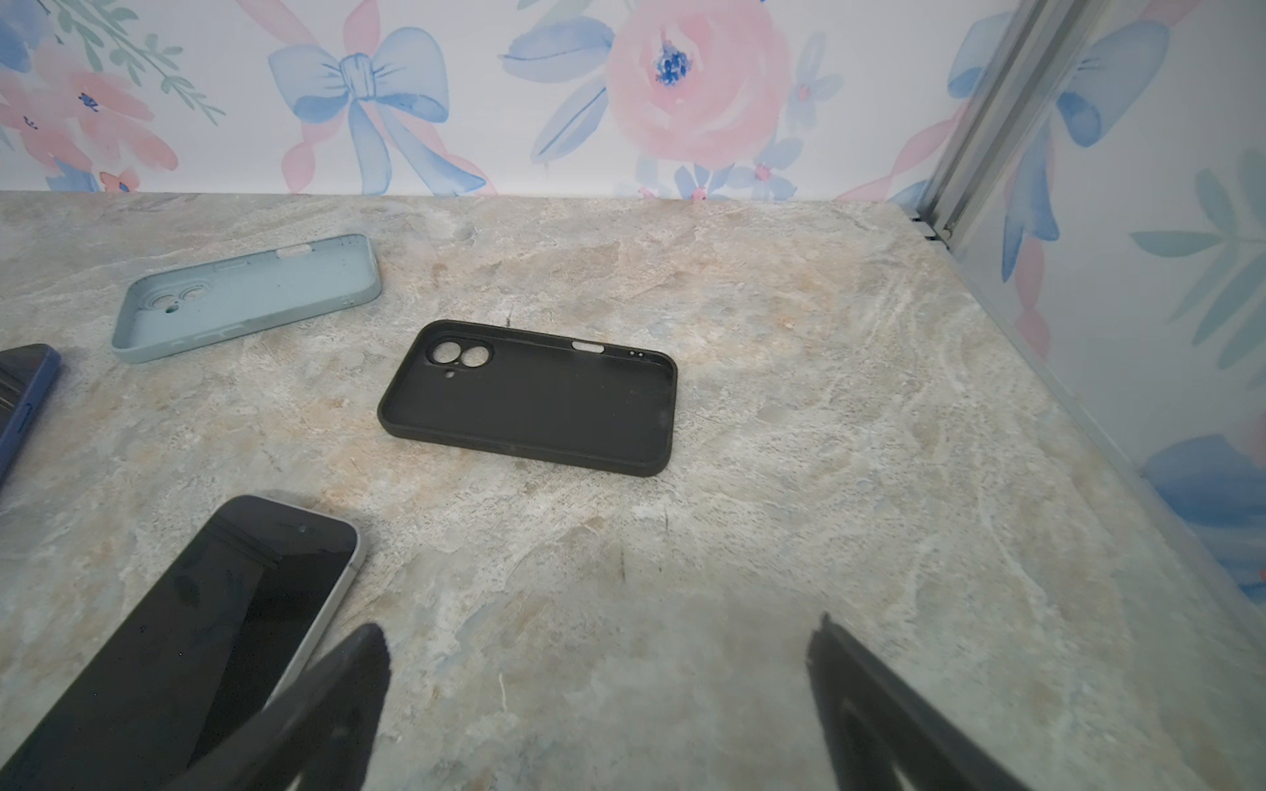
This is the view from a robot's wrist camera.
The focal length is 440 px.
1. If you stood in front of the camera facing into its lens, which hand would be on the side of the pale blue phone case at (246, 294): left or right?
Right.
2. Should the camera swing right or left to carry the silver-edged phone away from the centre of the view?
Right.
